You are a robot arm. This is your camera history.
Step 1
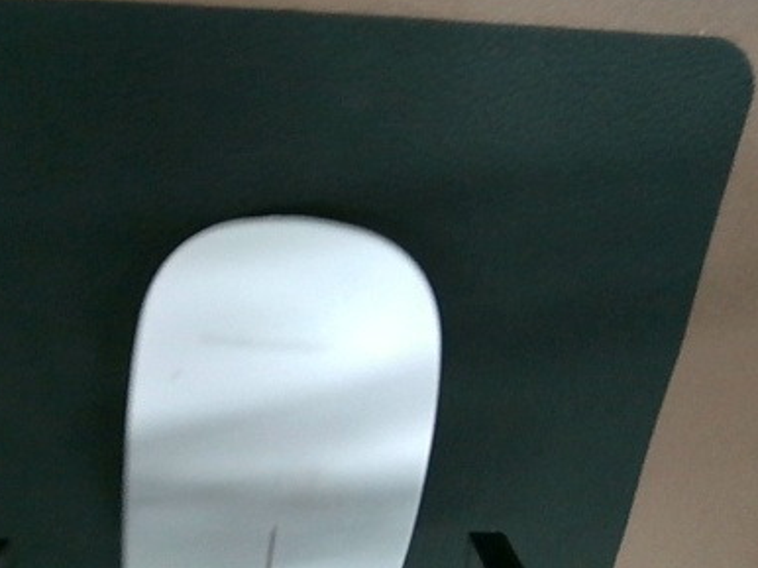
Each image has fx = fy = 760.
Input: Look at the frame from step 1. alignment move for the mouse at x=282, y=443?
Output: 8 millimetres to the right and 29 millimetres up to line up with the mouse at x=282, y=443.
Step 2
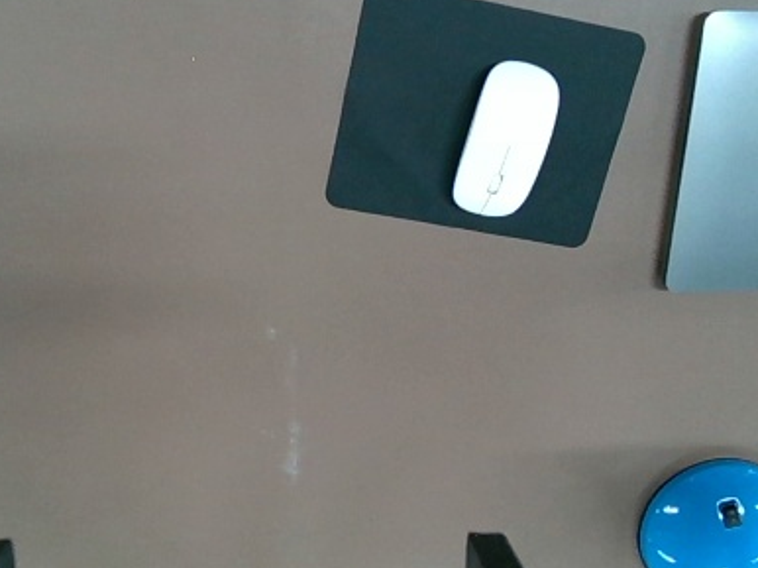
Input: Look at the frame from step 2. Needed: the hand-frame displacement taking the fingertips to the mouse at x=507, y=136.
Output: 162 millimetres to the right, 118 millimetres up and 388 millimetres forward in the hand's frame.
